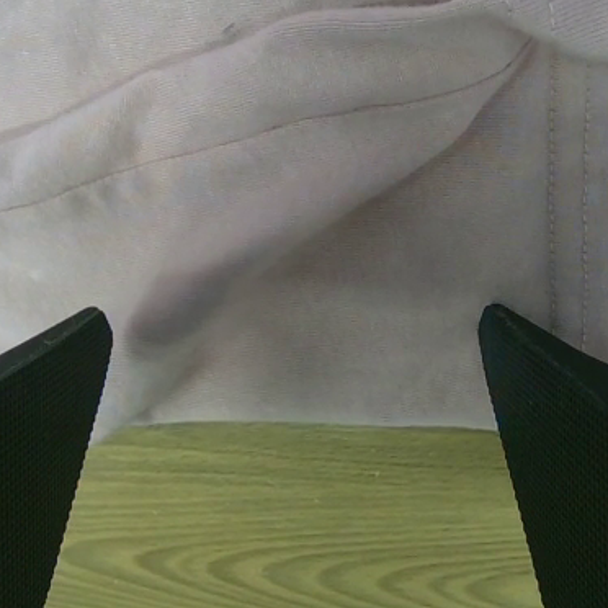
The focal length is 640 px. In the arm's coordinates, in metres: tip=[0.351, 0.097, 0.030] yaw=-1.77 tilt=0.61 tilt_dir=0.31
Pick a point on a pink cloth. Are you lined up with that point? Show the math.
Pink cloth: at (288, 105)
Where the gripper would land if it went straight down: (313, 291)
Error right in the image ≈ -0.002 m
Error up in the image ≈ 0.049 m
Image right, in the arm's axes = (cos(yaw), sin(yaw)) = (cos(-1.77), sin(-1.77)) = (-0.198, -0.980)
Image up, in the arm's axes = (-sin(yaw), cos(yaw)) = (0.980, -0.198)
Move = error right × image right + error up × image up = -0.002 × (-0.198, -0.980) + 0.049 × (0.980, -0.198) = (0.048, -0.008) m
Target = tip + move = (0.351, 0.097) + (0.048, -0.008) = (0.399, 0.089) m
Distance to move = √(0.048² + (-0.008)²) = 0.049 m
Lined up (within 0.02 m)? 0.049 ≥ 0.02, so no
